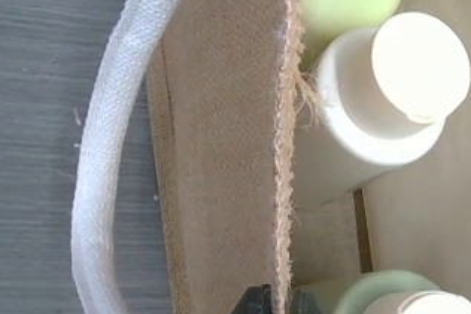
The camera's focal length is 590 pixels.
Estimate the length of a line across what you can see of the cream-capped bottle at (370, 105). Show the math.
True size: about 6.4 cm
Endpoints: (338, 38), (399, 166)
Size in pixels = sqrt((399 - 338)^2 + (166 - 38)^2) = 142 px
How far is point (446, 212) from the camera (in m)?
0.317
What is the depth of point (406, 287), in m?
0.253
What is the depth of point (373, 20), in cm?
28.0
